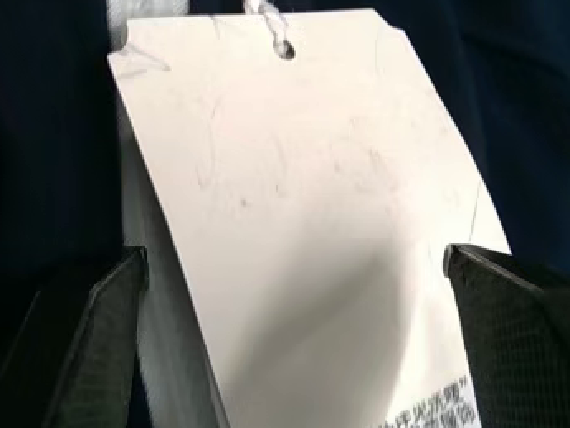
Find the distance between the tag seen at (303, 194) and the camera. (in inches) 4.3 inches
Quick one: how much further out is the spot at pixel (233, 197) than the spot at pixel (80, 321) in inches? 1.3 inches
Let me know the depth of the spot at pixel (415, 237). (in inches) 4.6 inches
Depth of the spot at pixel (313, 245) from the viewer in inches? 4.1 inches
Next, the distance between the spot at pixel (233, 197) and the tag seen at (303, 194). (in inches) 0.5 inches
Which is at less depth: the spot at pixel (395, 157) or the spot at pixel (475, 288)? the spot at pixel (475, 288)
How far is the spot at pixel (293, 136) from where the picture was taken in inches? 4.4 inches
